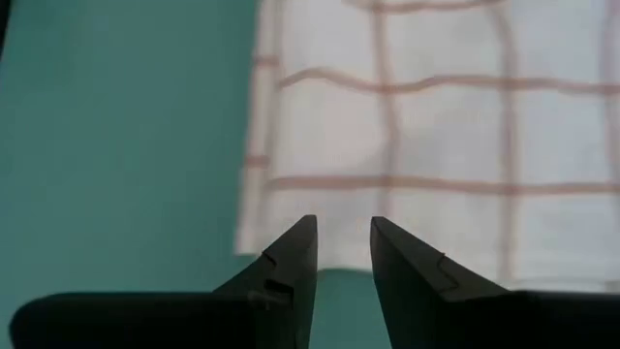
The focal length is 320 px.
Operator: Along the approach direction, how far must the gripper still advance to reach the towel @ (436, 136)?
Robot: Looks like 0.088 metres.
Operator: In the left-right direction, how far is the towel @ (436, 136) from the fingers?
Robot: For the towel @ (436, 136): 0.064 metres right.
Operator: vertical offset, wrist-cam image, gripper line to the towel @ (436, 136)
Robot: Nudge it 0.012 metres up.
